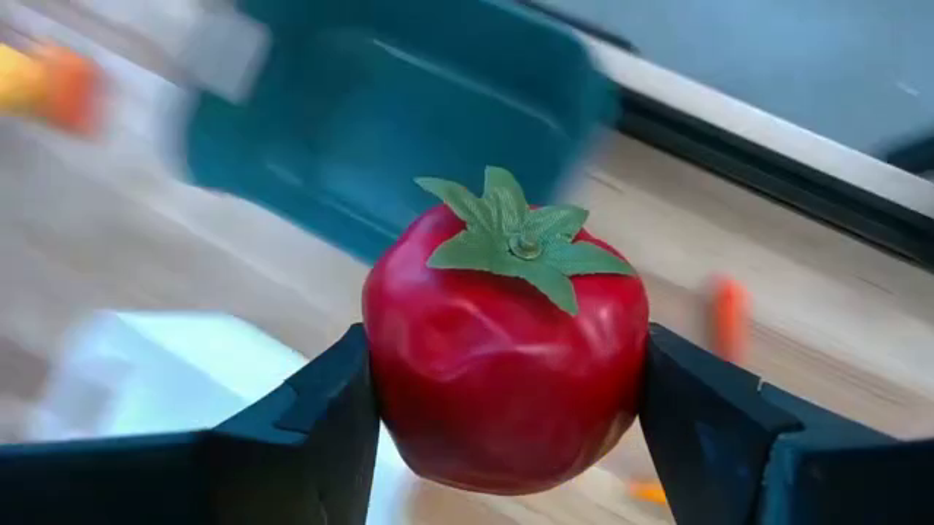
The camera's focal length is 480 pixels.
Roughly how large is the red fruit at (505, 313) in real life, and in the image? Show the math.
Physical size ≈ 6.5 cm
Endpoints: (505, 172), (505, 493)
Size in the image = 493 − 172 = 321 px
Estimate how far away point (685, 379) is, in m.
0.082
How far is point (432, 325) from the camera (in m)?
0.085
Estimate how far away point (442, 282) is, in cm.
8.7
